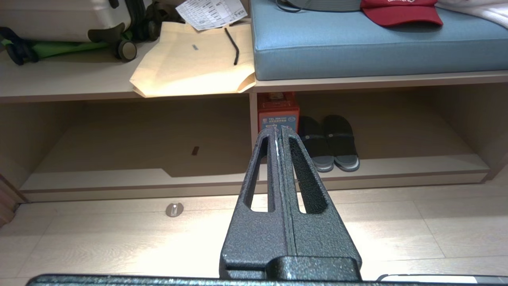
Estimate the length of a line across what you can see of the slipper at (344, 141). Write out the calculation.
Real size ≈ 9.9 cm
Edge pixels: (329, 147), (354, 138)
Size in the image = √((354 − 329)² + (147 − 138)²) = 27 px
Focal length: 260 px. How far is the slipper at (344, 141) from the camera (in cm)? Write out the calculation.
Depth = focal length × real size / size in the image = 260 × 9.9 / 27 = 95.3 cm
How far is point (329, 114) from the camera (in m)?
1.07
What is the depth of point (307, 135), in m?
0.93
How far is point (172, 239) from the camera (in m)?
0.79
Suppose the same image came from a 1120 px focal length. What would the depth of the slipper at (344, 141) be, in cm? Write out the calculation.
Depth = focal length × real size / size in the image = 1120 × 9.9 / 27 = 410.7 cm
